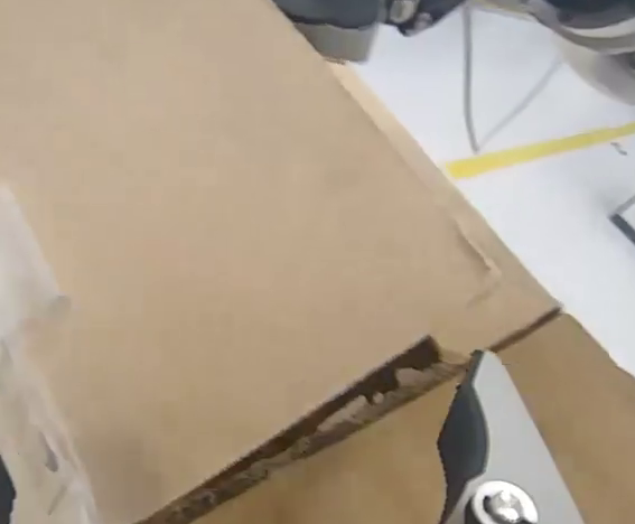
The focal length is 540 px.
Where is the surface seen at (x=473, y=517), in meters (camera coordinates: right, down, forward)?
(0.024, 0.039, 0.083)

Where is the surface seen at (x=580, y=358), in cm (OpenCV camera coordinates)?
(14.3, 5.4, 31.9)

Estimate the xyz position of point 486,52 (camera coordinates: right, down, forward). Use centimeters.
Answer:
(102.2, -129.0, 372.3)

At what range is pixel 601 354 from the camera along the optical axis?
0.33 m

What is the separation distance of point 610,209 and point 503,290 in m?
3.09

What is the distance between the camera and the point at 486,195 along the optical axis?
2547 millimetres

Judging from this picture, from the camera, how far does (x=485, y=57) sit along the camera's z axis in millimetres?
3642

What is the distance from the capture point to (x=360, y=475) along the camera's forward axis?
193mm

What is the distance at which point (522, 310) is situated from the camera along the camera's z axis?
1.076 ft

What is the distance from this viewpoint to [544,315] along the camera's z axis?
1.104 ft

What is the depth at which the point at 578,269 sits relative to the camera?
8.288ft

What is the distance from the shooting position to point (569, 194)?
2960mm

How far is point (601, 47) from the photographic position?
0.26m
